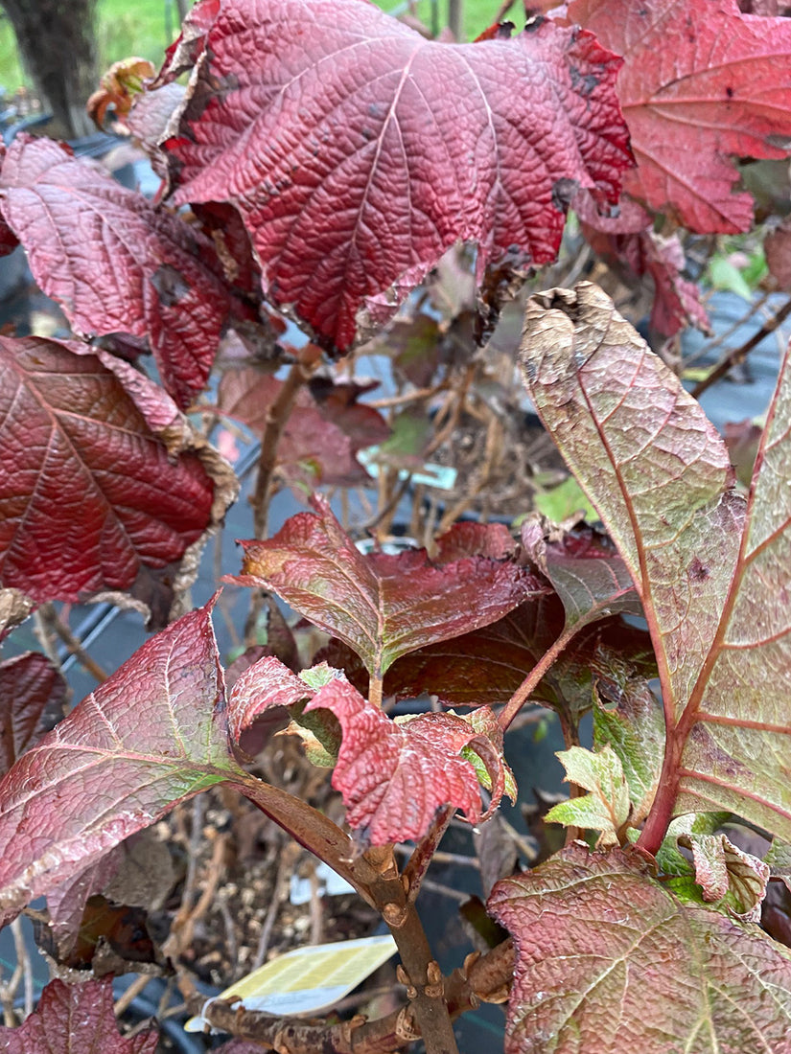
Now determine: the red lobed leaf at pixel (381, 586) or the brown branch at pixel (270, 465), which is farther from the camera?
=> the brown branch
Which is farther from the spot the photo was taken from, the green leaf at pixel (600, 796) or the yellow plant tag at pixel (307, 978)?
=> the yellow plant tag
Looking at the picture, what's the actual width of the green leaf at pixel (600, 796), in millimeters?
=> about 23 millimeters
